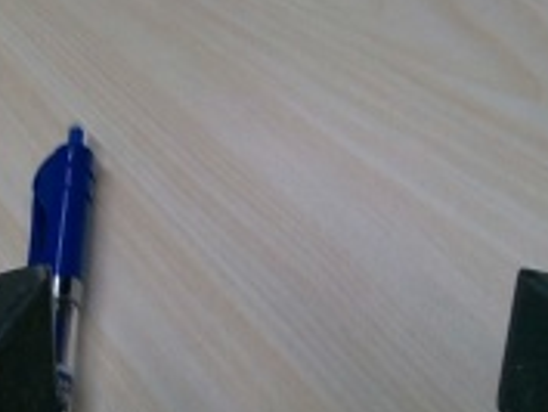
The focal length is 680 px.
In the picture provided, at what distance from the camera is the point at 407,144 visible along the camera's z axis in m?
0.186

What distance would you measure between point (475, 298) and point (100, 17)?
0.154 meters

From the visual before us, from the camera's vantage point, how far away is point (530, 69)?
0.201 m

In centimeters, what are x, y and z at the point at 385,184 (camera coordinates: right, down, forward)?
(2.8, -0.5, 17.8)

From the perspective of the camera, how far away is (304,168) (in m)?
0.183

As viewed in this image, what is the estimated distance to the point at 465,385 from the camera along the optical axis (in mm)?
143

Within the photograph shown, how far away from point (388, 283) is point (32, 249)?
88 millimetres

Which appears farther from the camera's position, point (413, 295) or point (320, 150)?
point (320, 150)

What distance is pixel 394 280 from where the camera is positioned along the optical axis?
160mm

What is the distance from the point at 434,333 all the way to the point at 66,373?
3.26 inches

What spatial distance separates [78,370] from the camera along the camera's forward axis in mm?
150

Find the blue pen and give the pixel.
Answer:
[57,292]

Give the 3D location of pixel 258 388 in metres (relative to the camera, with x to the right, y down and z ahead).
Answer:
(-0.004, 0.040, 0.145)

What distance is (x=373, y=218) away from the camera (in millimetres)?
172

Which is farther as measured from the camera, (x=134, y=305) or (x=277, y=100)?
(x=277, y=100)

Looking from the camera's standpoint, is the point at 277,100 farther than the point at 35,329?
Yes

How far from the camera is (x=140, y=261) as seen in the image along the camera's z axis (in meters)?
0.167

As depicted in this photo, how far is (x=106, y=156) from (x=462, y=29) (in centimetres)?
11.4
